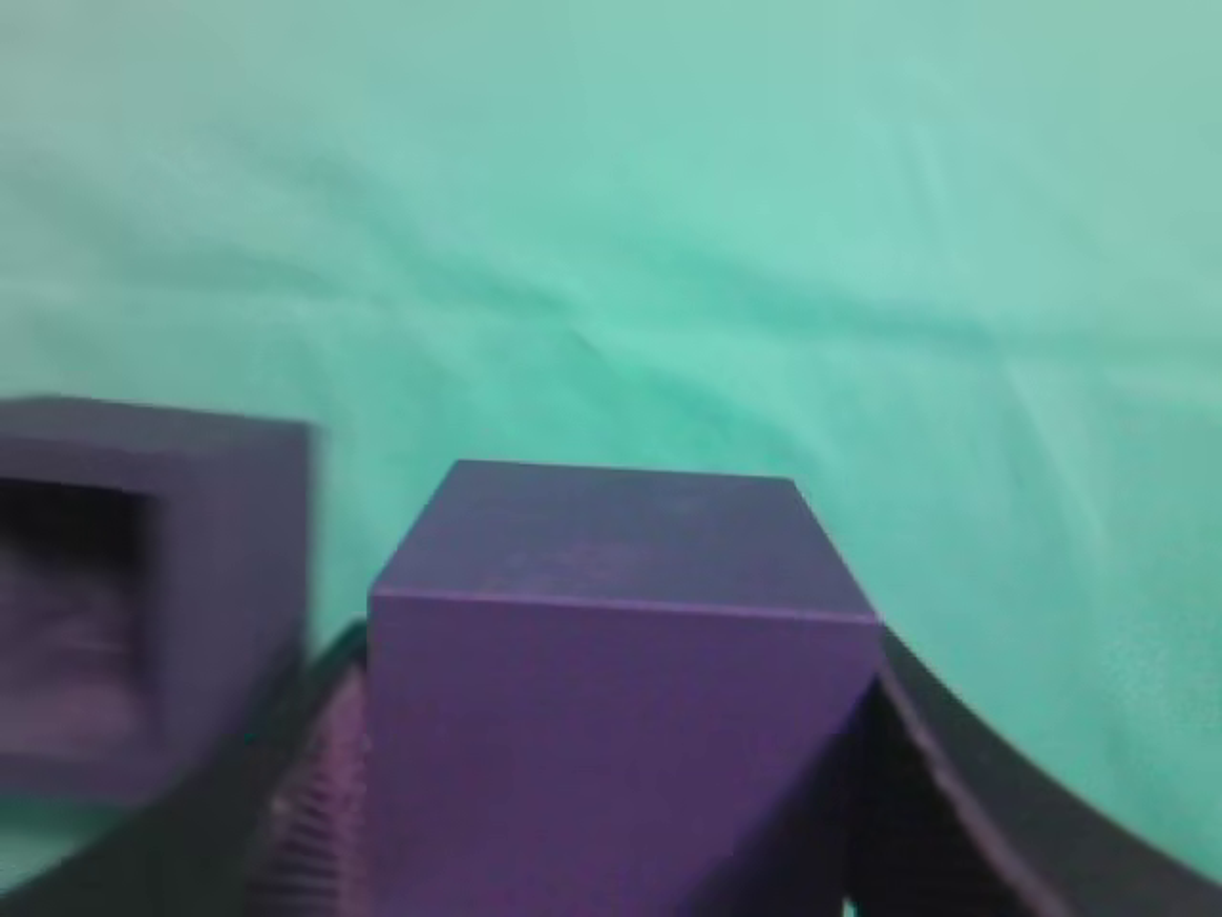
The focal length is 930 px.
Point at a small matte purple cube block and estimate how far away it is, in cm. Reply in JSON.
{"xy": [625, 660], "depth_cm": 10.0}
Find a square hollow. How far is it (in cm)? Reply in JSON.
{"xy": [73, 543], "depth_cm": 23.9}
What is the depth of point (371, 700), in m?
0.096
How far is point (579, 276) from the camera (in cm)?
27.8
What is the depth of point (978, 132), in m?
0.273
